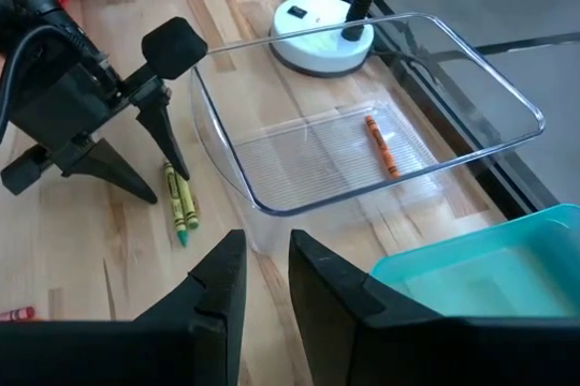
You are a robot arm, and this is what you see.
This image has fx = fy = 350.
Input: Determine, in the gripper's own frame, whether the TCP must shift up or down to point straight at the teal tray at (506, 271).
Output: down
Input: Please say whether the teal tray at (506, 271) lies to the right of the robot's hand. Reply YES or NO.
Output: YES
